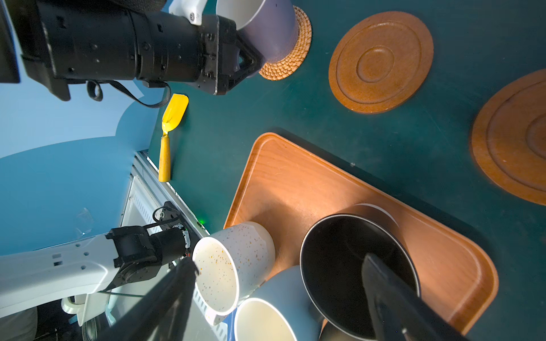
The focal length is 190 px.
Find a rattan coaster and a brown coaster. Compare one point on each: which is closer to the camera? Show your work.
Rattan coaster: at (275, 71), depth ≈ 30.9 cm
Brown coaster: at (382, 57), depth ≈ 22.6 cm
Depths: 22.6 < 30.9
Answer: brown coaster
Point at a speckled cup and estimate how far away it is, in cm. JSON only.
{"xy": [234, 255], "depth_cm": 23.1}
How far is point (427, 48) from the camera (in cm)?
20.0
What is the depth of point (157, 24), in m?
0.148
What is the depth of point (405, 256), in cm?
13.3
